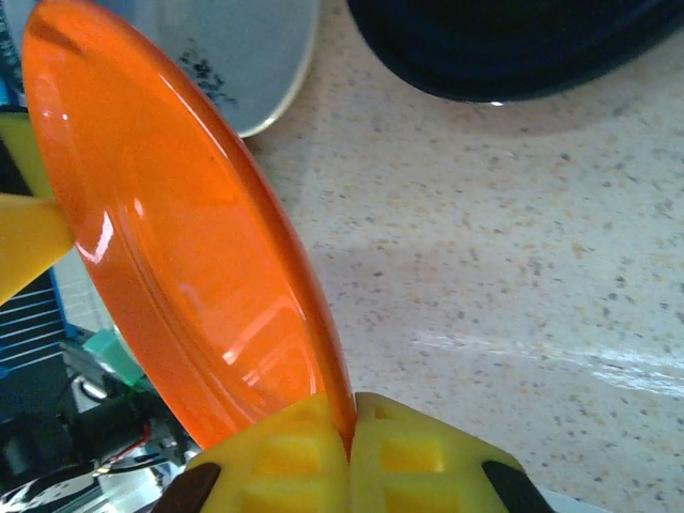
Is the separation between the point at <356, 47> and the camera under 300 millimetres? Yep.
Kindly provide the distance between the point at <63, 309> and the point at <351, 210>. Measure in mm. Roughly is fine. 690
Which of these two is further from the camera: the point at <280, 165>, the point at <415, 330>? point at <280, 165>
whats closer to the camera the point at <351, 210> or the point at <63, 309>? point at <351, 210>
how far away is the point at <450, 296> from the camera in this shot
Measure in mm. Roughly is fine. 194
